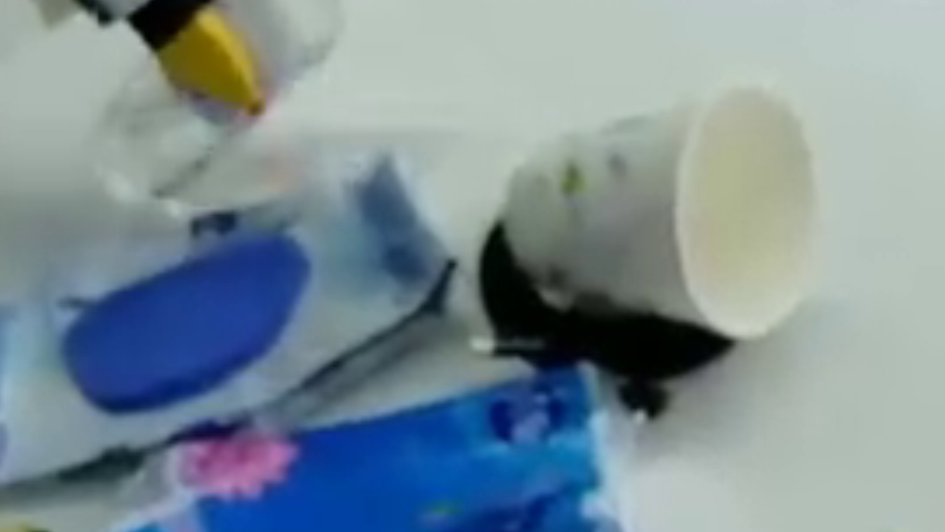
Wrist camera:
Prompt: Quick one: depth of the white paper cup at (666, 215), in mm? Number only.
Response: 177

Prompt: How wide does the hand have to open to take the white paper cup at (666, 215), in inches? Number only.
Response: 2.1

